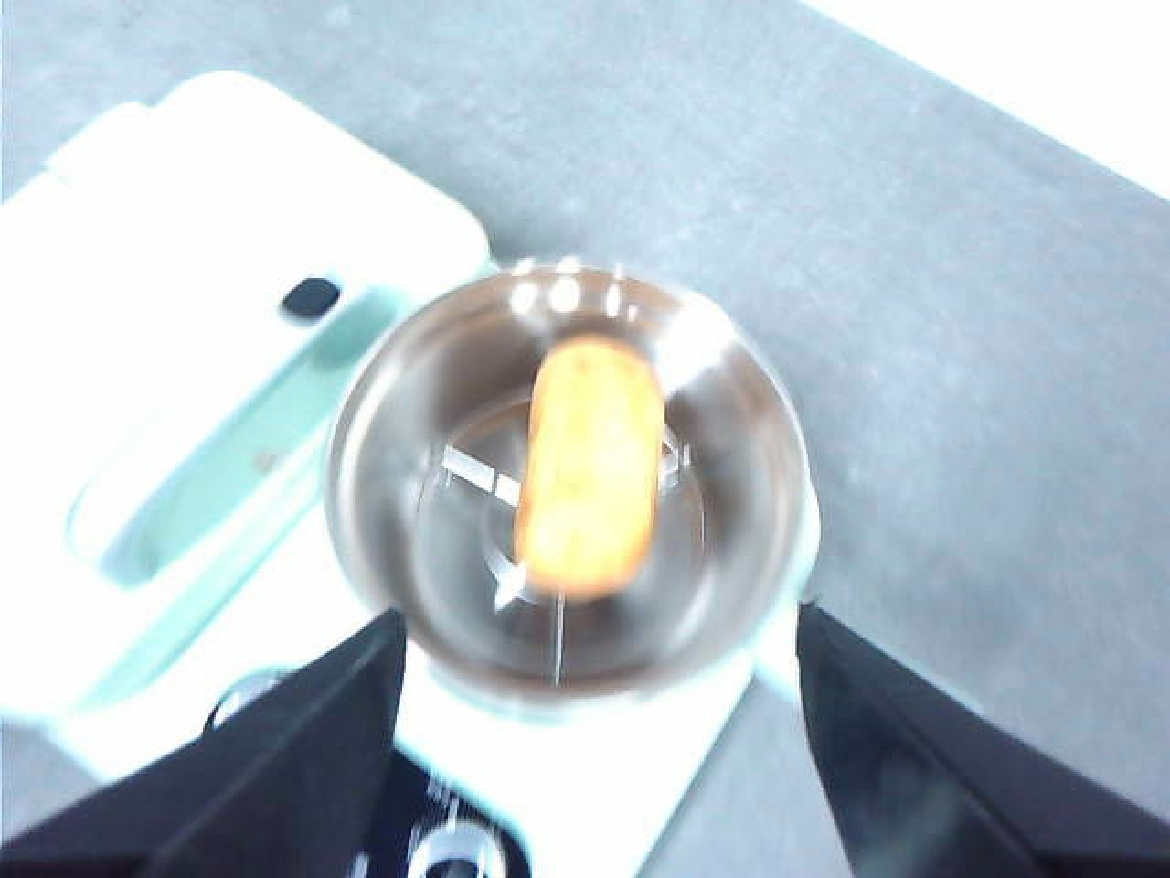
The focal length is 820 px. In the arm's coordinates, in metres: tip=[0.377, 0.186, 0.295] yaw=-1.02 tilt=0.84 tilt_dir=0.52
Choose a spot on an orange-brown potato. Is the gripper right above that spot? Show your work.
Orange-brown potato: at (582, 535)
Going straight down, the gripper lands at: (574, 769)
Gap right in the image ≈ -0.001 m
Gap up in the image ≈ 0.062 m
Image right, in the arm's axes = (cos(yaw), sin(yaw)) = (cos(-1.02), sin(-1.02)) = (0.523, -0.852)
Image up, in the arm's axes = (-sin(yaw), cos(yaw)) = (0.852, 0.523)
Move = gap right × image right + gap up × image up = -0.001 × (0.523, -0.852) + 0.062 × (0.852, 0.523) = (0.052, 0.033) m
Target = tip + move = (0.377, 0.186) + (0.052, 0.033) = (0.429, 0.219) m
Distance to move = √(0.052² + 0.033²) = 0.062 m
Lined up (within 0.02 m)? 0.062 ≥ 0.02, so no
